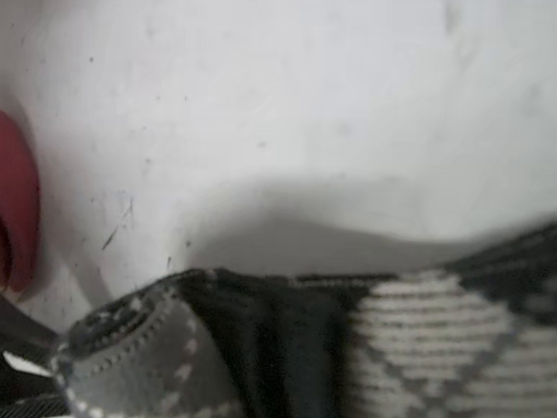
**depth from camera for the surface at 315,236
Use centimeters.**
9 cm

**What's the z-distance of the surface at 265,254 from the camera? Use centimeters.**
9 cm

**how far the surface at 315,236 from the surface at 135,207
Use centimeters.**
6 cm

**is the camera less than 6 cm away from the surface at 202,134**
nope

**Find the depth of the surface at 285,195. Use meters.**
0.09 m

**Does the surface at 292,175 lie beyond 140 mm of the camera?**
nope

